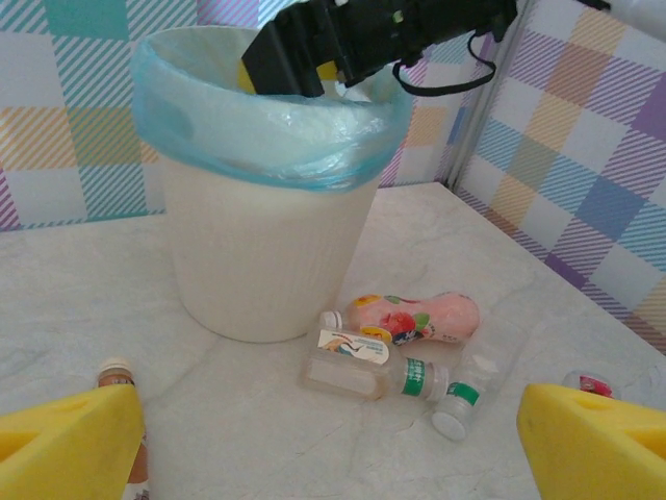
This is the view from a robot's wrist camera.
**Question:** If a marble started at the green-labelled bottle at (468, 396) and rolled straight toward the right edge of the photo, would it cross the photo's centre line?
**Answer:** No

**Question:** If the green-labelled bottle at (468, 396) must leave the photo by the nearest side, which way does it travel, left or right?
**Answer:** Right

